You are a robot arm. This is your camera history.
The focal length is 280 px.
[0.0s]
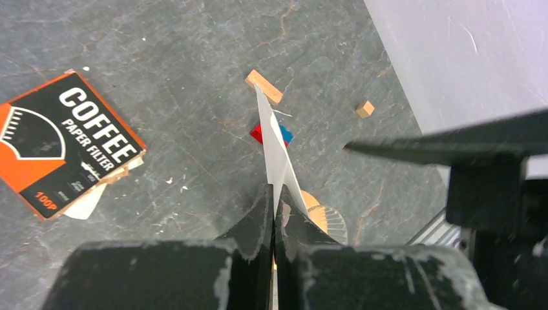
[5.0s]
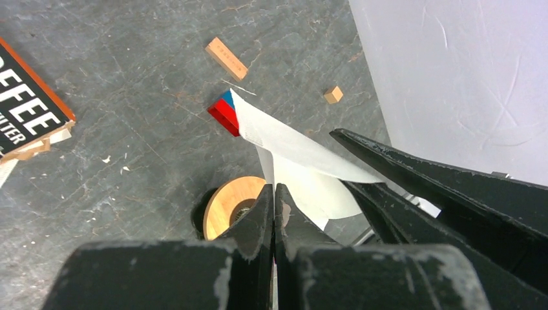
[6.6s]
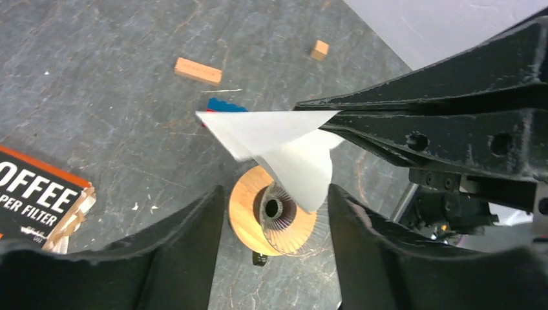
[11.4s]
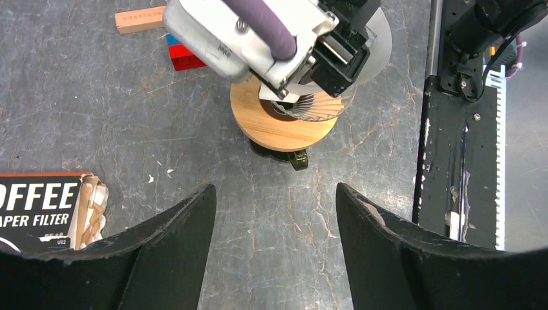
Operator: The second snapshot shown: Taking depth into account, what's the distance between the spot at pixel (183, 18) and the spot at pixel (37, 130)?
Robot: It comes to 25.9 cm.
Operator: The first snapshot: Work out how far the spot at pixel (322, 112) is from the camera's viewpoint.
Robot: I'd say 58.5 cm.
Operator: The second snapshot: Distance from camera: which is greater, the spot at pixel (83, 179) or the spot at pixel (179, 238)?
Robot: The spot at pixel (179, 238) is deeper.
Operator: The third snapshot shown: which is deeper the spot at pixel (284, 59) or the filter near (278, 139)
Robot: The spot at pixel (284, 59), by depth.
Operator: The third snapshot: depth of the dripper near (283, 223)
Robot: Somewhere near 36.9 cm.
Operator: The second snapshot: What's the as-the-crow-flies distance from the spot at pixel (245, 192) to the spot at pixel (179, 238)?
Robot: Just about 13.1 cm.
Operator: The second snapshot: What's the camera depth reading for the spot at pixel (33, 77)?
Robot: Around 28.7 cm.
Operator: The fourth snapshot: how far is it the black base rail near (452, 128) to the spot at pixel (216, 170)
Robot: That's roughly 35.5 cm.
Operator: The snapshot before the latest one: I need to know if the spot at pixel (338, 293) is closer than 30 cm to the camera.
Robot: no
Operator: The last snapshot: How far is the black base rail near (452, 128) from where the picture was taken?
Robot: Close to 42.2 cm.
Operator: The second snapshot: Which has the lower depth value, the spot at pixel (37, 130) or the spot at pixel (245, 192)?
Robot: Should be the spot at pixel (37, 130).
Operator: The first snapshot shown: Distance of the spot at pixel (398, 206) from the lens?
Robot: About 64.0 cm.
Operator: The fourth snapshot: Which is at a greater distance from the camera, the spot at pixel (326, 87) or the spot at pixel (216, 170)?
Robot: The spot at pixel (216, 170), I'd say.
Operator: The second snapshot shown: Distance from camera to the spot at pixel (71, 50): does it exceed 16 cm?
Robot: yes
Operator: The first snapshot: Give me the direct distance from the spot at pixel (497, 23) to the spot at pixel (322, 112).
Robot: About 37.8 cm.
